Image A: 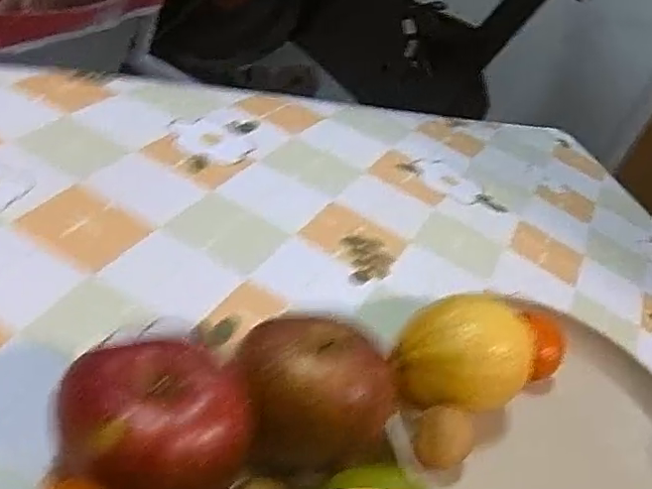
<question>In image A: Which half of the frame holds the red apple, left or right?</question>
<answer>Left</answer>
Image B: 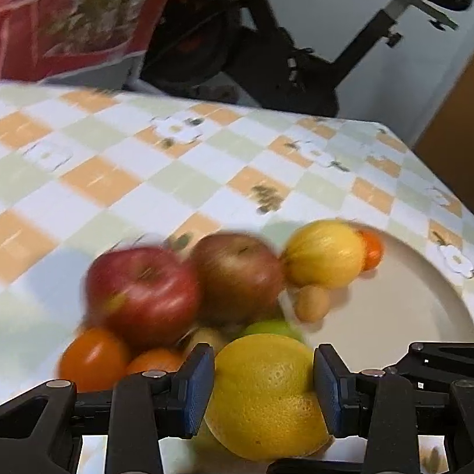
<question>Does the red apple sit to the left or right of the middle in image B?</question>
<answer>Left</answer>
